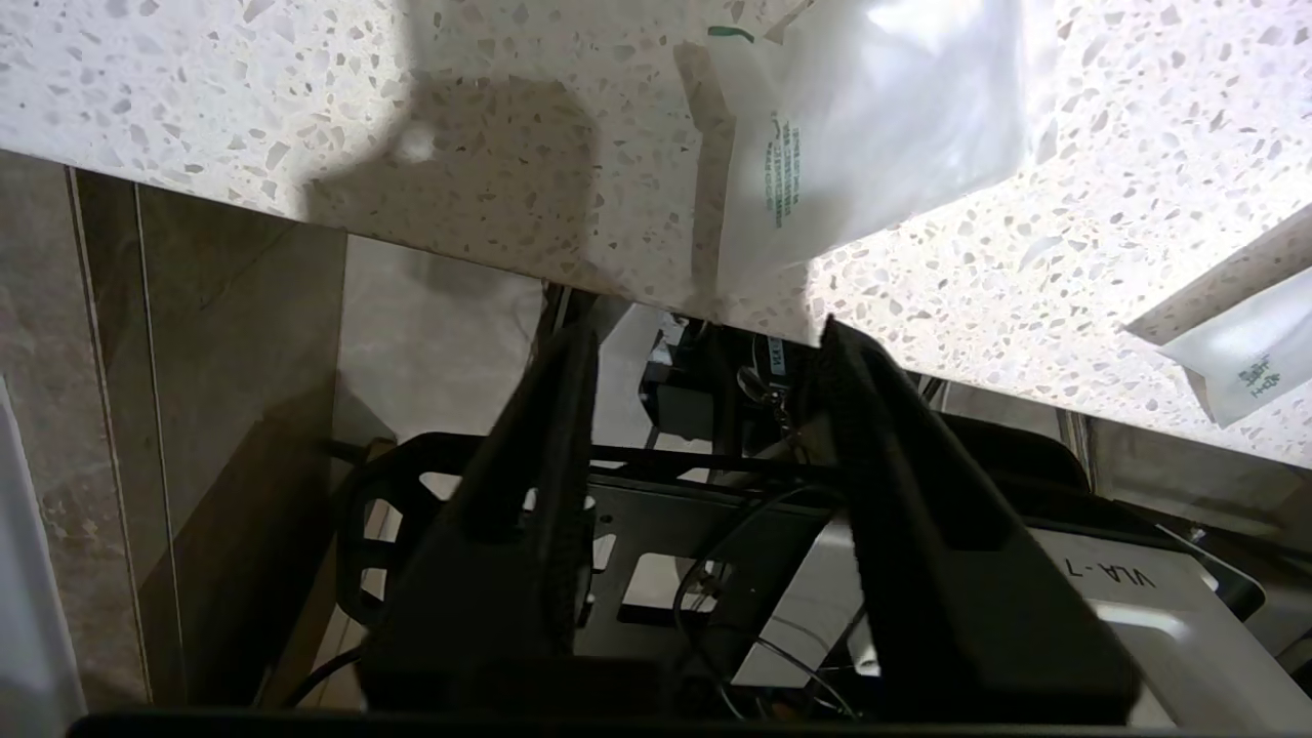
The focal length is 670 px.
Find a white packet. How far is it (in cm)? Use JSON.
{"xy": [882, 111], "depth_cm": 16.4}
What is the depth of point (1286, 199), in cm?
18.7
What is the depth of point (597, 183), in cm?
17.0
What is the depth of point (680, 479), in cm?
34.8
